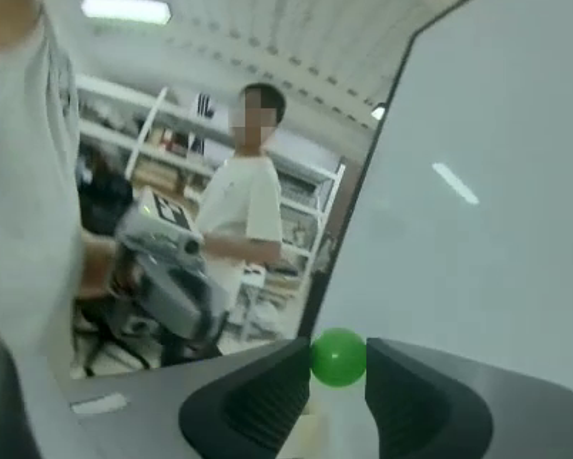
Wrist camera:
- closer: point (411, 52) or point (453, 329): point (453, 329)
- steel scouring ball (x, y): not in view
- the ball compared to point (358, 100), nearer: the ball
